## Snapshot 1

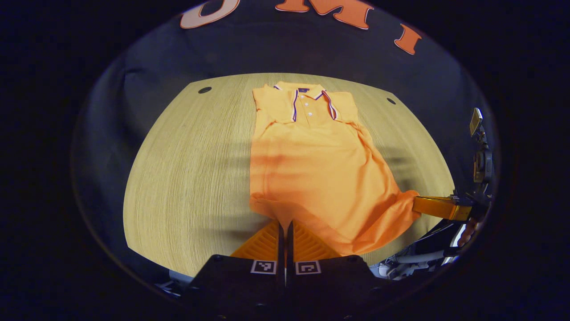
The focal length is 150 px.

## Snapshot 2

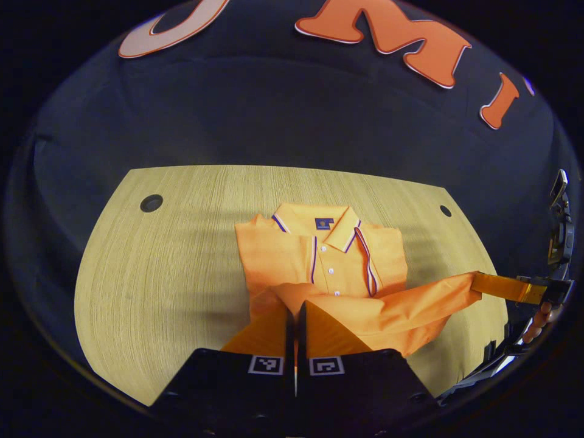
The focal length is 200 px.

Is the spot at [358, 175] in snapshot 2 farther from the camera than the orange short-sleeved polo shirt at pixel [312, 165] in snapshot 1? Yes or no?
yes
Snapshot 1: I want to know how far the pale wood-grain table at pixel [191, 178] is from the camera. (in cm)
23.5 cm
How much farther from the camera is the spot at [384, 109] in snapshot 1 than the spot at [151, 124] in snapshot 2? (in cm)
13.1 cm
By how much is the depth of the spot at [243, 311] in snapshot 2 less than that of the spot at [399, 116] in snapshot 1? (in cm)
19.4 cm
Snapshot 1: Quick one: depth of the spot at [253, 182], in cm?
23.8 cm
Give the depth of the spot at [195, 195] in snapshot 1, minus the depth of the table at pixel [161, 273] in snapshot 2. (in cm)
-4.3 cm
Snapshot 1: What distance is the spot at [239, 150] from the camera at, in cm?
27.8 cm
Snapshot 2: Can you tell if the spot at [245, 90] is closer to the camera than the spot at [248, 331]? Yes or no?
no
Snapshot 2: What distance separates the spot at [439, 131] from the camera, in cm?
36.3 cm
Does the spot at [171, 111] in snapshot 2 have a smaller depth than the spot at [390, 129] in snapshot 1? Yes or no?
yes
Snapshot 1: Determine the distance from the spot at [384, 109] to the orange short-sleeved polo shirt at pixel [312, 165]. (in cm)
48.5 cm
